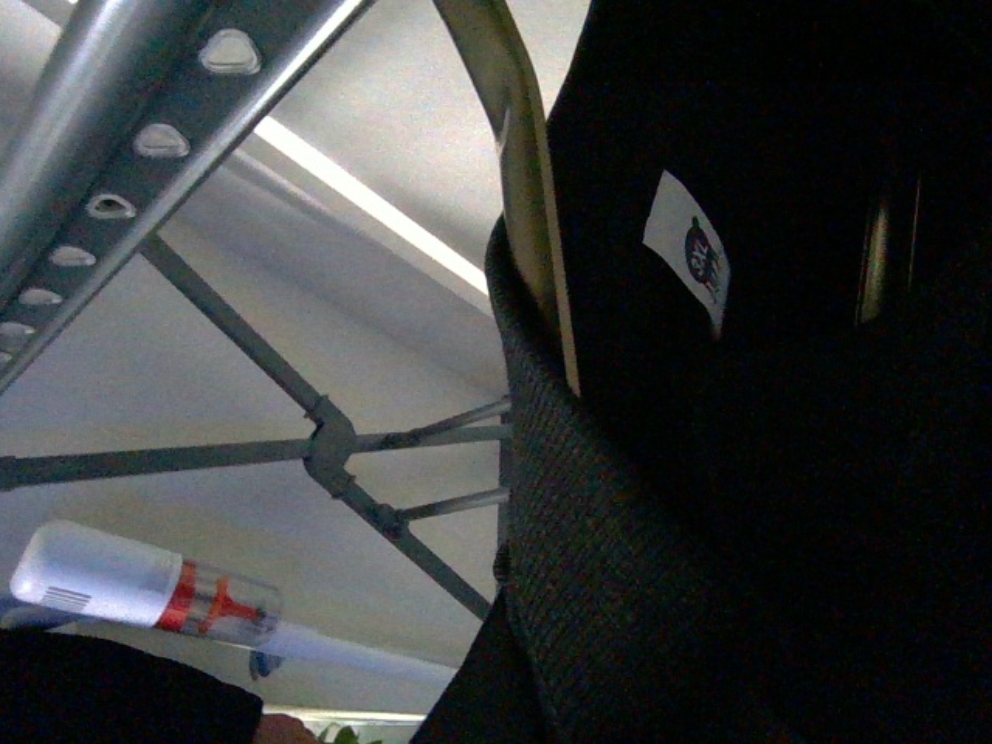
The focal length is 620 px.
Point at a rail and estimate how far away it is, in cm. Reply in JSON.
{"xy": [141, 138], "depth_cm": 21.9}
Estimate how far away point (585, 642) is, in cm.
6.1
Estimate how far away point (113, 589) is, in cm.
74.4
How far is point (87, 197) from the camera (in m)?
0.245
